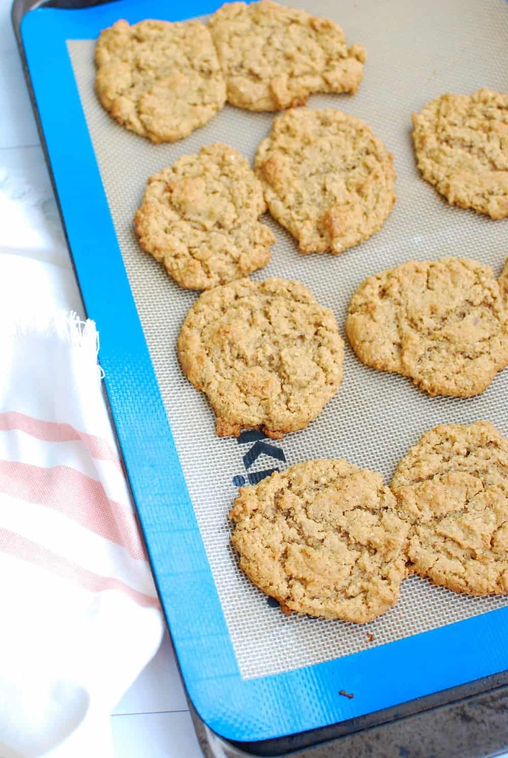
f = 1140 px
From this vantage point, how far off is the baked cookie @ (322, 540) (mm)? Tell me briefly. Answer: 472 mm, roughly.
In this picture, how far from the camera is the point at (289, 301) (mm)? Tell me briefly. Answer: 523 mm or so.
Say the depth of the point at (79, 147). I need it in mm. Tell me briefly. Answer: Around 559 mm.
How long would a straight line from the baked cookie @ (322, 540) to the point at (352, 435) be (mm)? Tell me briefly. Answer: 54 mm or so.
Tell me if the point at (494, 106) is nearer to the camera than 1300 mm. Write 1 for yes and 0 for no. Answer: 1
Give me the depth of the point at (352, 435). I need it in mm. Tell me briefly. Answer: Roughly 502 mm.
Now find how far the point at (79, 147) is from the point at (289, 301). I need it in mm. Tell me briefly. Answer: Straight line: 134 mm.
